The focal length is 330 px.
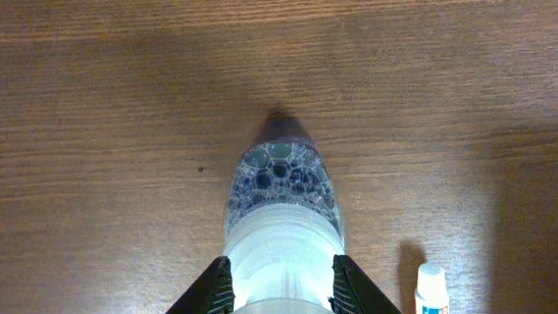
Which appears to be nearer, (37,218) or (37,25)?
(37,25)

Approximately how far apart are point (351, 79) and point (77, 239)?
0.23 meters

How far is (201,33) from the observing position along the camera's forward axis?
8.30 inches

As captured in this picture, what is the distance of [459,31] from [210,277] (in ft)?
0.68

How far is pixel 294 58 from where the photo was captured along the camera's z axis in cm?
21.0

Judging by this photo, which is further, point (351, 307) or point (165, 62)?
point (165, 62)

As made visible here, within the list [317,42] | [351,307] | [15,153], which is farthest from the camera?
[15,153]

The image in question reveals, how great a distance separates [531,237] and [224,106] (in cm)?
23.1

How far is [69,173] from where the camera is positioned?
237 mm

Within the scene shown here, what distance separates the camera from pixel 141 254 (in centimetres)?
24.7

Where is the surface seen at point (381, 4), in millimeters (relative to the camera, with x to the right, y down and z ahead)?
(63, -94, 200)

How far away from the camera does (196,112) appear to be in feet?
0.73

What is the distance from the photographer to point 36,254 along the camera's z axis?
0.25 meters

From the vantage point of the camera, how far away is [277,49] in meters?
0.21

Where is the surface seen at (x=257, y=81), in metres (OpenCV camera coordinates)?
(-0.014, -0.049, 0.215)

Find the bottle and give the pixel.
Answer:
(284, 212)

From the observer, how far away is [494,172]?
217 millimetres

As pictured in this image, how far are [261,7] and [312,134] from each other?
86mm
